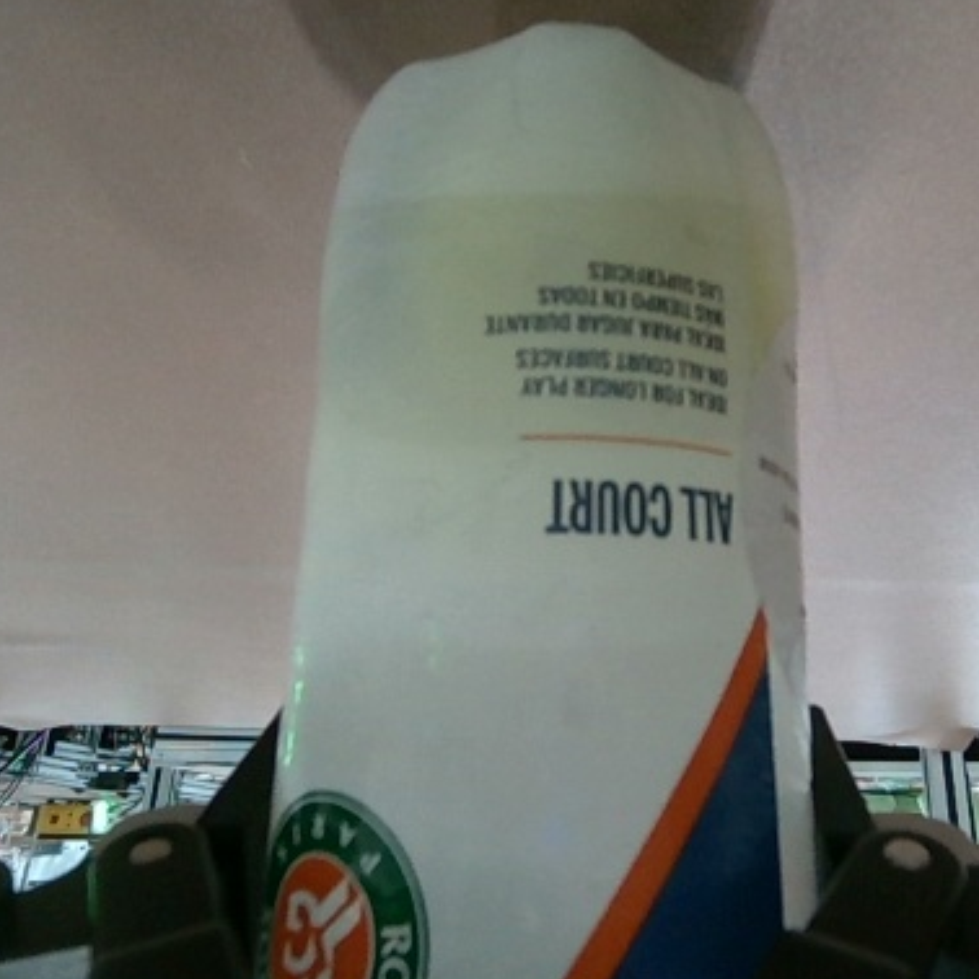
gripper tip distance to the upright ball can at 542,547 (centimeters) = 7
